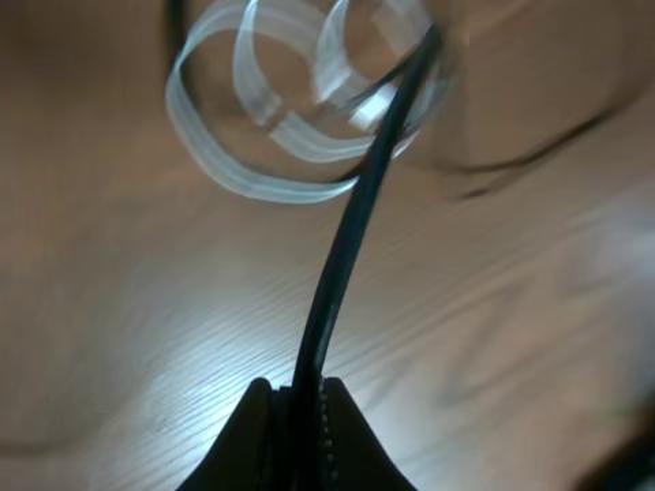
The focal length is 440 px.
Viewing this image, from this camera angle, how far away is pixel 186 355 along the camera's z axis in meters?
0.26

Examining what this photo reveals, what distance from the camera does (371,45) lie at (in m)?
0.29

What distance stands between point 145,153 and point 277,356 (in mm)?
148

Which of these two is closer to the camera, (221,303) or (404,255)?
(221,303)

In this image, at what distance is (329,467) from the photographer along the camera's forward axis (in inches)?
2.50

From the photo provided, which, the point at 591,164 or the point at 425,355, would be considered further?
the point at 591,164

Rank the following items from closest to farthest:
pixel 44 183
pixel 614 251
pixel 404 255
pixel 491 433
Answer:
pixel 44 183, pixel 404 255, pixel 491 433, pixel 614 251

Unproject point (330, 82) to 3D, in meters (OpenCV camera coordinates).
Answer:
(0.002, -0.103, 0.282)

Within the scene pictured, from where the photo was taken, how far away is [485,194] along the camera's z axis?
1.086 ft

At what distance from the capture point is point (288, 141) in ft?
0.90

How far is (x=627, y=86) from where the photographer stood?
37.3 centimetres

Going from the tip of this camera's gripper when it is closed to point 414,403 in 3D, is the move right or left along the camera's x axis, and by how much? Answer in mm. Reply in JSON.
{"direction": "right", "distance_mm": 69}

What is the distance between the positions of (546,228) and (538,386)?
0.417ft

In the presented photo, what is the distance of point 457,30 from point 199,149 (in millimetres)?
197

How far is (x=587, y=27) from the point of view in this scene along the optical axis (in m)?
0.35

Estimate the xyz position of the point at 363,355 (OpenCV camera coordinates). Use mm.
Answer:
(24, 75, 305)

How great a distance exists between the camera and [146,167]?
0.25 metres

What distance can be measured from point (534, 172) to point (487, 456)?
22.3cm

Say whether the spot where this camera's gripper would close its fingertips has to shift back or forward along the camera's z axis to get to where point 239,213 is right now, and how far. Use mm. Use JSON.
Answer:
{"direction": "forward", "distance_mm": 172}

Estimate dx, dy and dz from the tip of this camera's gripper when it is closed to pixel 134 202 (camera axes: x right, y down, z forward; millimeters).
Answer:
(-102, -58, 150)

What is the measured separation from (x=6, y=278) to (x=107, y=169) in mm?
79

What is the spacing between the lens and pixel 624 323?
0.40 m

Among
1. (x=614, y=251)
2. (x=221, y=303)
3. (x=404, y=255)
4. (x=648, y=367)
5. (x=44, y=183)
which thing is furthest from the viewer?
(x=648, y=367)

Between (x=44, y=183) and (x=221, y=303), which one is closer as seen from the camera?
(x=44, y=183)

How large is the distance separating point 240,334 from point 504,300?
201 mm

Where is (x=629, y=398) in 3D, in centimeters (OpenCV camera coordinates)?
(26.6, 13.6, 40.6)

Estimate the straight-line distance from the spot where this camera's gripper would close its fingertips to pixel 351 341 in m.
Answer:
0.21
